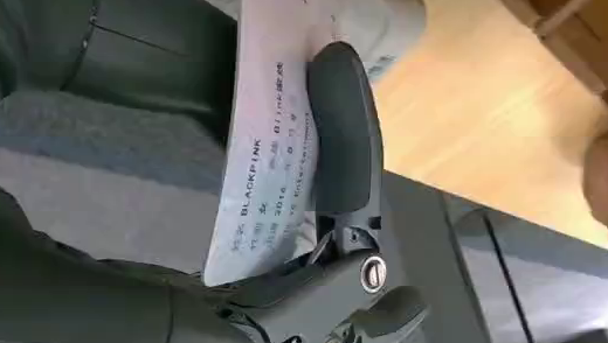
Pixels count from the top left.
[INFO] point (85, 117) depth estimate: 1.31 m.
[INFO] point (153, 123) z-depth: 1.38 m.
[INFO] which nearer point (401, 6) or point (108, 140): Point (401, 6).
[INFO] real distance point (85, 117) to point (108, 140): 0.11 m.
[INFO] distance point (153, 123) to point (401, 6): 1.28 m.
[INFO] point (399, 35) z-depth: 0.19 m.
